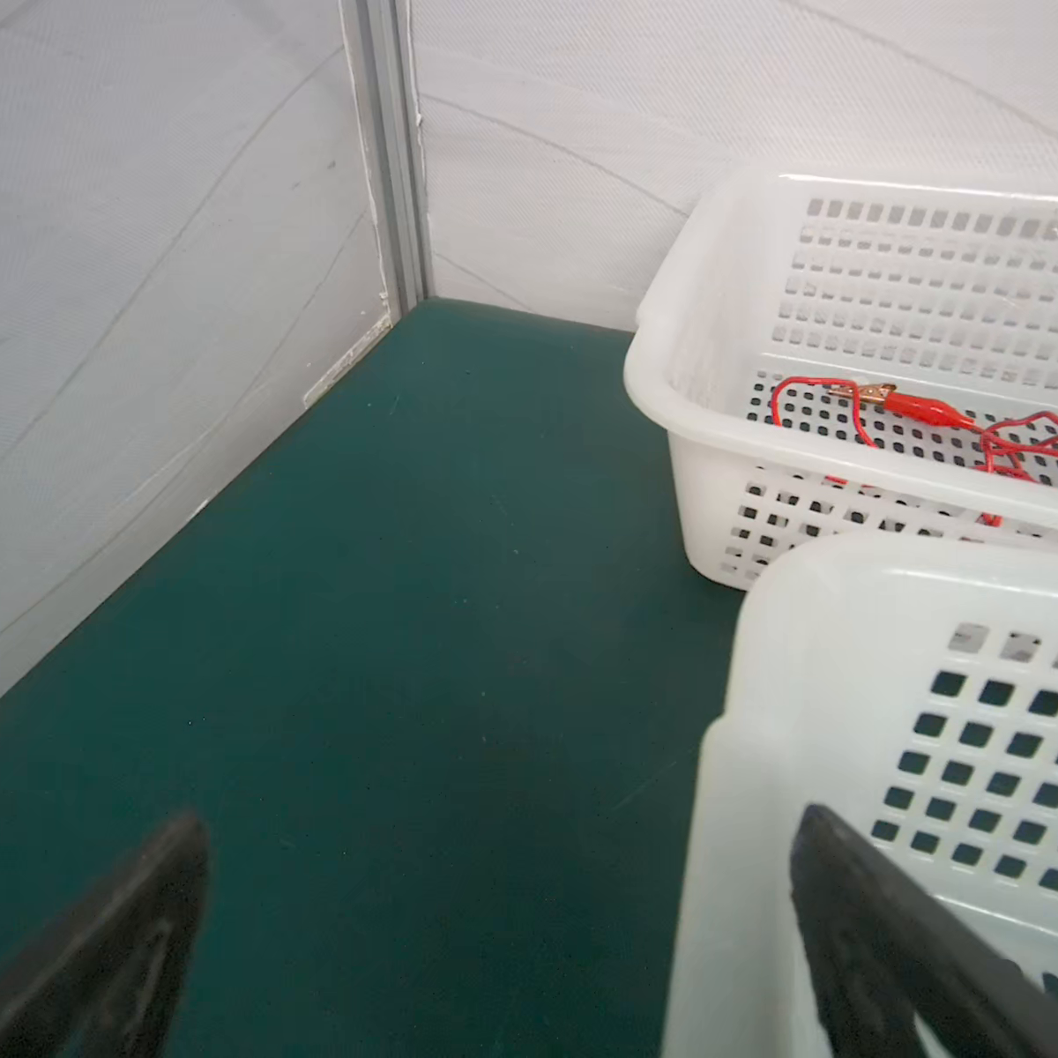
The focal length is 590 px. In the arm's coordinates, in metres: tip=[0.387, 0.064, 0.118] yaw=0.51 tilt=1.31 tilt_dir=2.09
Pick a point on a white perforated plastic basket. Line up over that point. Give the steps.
White perforated plastic basket: pixel (957, 295)
Spot straight below the gripper: (505, 1012)
Error right in the image ≈ 0.264 m
Error up in the image ≈ 0.286 m
Image right, in the arm's axes = (cos(yaw), sin(yaw)) = (cos(0.51), sin(0.51)) = (0.873, 0.488)
Image up, in the arm's axes = (-sin(yaw), cos(yaw)) = (-0.488, 0.873)
Move = error right × image right + error up × image up = 0.264 × (0.873, 0.488) + 0.286 × (-0.488, 0.873) = (0.091, 0.379) m
Target = tip + move = (0.387, 0.064) + (0.091, 0.379) = (0.478, 0.443) m
Length of the move = √(0.091² + 0.379²) = 0.390 m
Lined up before the move (within 0.02 m)? 0.390 ≥ 0.02, so no
